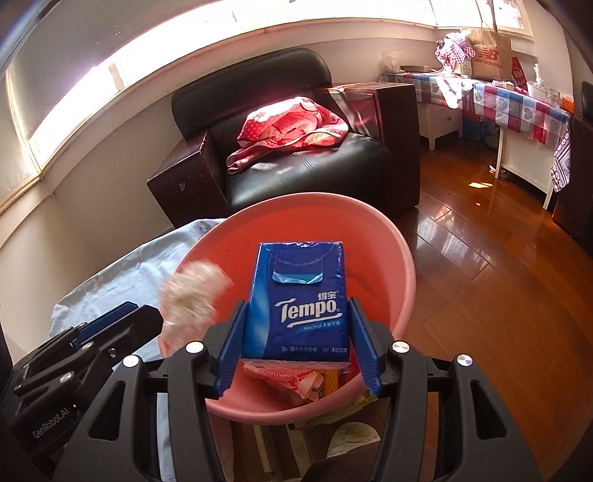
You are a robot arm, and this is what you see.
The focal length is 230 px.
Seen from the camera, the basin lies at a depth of 153 millimeters.
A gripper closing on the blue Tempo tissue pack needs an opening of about 51 millimeters.
